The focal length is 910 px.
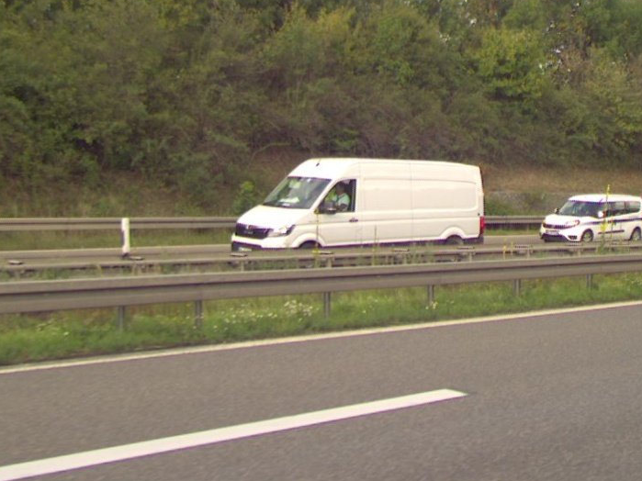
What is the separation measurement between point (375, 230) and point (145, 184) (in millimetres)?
11308

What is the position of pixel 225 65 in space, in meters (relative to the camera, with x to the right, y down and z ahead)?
(-3.64, -6.47, 34.91)

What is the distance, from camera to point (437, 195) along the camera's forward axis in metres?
21.8

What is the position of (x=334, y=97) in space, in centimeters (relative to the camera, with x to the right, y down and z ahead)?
(57, -540, 3553)

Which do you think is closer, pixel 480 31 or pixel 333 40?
pixel 333 40

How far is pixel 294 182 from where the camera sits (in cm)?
2125

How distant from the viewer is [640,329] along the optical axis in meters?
11.0

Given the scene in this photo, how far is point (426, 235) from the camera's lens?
71.0ft

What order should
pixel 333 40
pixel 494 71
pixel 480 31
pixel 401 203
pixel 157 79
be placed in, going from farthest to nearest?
1. pixel 480 31
2. pixel 494 71
3. pixel 333 40
4. pixel 157 79
5. pixel 401 203

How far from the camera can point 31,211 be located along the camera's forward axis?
1031 inches

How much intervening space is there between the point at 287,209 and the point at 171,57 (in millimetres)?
15138

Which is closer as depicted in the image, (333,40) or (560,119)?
(333,40)

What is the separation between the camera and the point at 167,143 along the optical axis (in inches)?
1193

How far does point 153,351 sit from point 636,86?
46729mm

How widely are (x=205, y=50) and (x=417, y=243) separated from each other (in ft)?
54.9

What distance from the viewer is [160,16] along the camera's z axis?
32.8 metres

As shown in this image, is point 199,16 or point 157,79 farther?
point 199,16

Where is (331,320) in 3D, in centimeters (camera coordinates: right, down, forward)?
(13, 97, 1160)

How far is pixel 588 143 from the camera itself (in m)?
48.6

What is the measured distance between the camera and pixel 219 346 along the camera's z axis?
9811mm

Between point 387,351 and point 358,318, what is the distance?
247cm

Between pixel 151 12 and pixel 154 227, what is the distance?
8006mm

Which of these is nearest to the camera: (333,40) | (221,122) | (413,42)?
(221,122)
